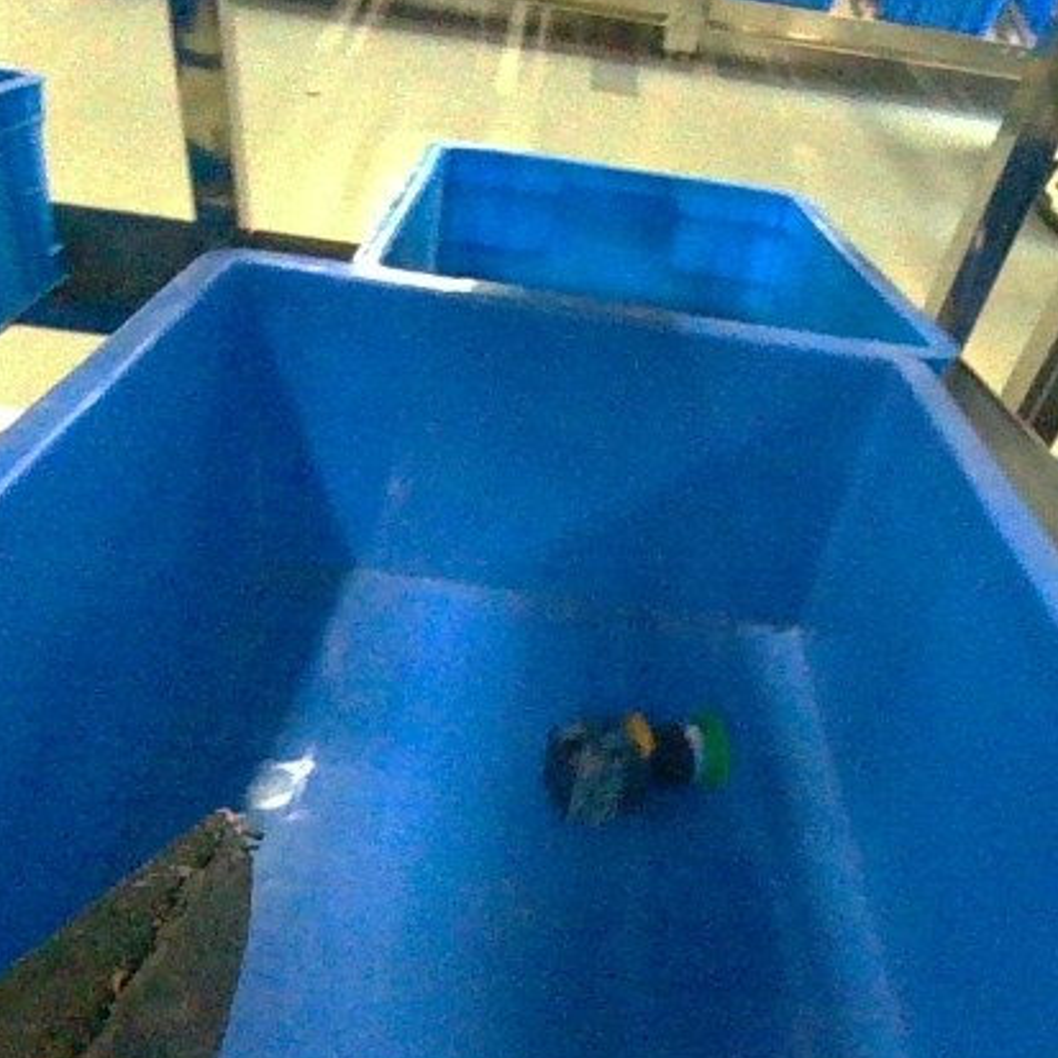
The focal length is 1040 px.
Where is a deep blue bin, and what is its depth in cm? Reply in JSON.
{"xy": [495, 216], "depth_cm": 89.7}
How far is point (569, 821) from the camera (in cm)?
45.0
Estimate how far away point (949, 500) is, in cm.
42.6
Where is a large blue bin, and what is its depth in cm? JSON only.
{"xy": [347, 529], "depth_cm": 56.7}
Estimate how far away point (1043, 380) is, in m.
0.94
